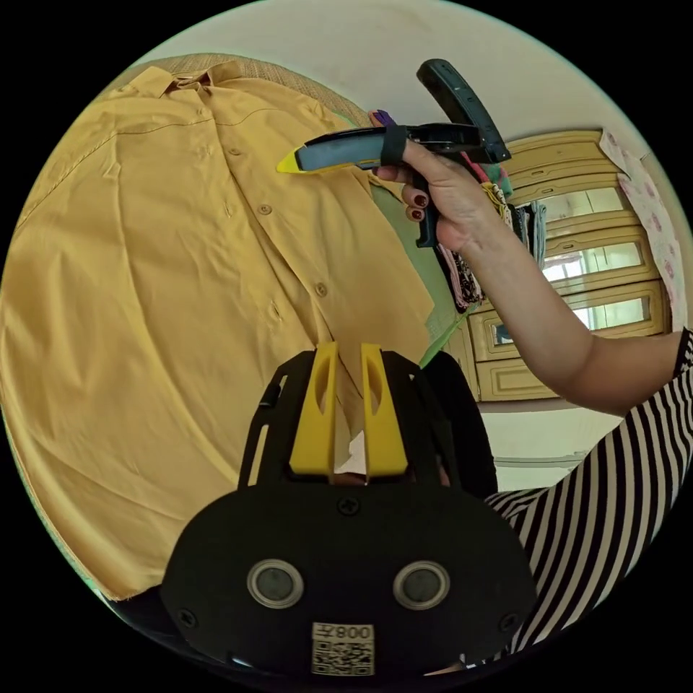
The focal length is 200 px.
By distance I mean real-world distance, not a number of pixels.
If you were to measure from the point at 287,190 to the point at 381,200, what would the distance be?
316 millimetres

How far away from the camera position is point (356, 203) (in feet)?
0.971

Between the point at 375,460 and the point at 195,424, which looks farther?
the point at 195,424

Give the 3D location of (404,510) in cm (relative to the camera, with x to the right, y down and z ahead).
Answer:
(1.5, 4.3, 4.5)

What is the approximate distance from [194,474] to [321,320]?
196 millimetres

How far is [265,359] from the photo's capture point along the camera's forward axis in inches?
7.11

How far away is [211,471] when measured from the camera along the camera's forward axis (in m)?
0.130

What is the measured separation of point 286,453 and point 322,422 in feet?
0.061

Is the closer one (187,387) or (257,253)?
(187,387)

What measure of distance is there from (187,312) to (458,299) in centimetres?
75.9

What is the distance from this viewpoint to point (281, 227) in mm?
202

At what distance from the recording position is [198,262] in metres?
0.146

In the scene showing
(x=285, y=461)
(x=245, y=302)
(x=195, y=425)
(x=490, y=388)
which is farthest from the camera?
(x=490, y=388)

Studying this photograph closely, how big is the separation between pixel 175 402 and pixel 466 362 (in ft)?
6.241

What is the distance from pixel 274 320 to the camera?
7.56 inches

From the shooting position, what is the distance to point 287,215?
208 millimetres

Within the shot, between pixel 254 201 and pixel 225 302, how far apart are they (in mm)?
128

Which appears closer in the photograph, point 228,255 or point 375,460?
point 375,460

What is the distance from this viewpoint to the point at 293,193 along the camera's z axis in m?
0.215

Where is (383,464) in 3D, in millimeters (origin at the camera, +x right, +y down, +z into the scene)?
(12, 38, 63)

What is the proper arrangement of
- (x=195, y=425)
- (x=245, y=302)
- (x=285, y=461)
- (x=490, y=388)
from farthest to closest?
(x=490, y=388), (x=245, y=302), (x=195, y=425), (x=285, y=461)

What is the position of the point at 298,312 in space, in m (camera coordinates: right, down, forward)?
(-0.054, -0.044, 0.210)

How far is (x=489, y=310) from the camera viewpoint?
1.386 metres
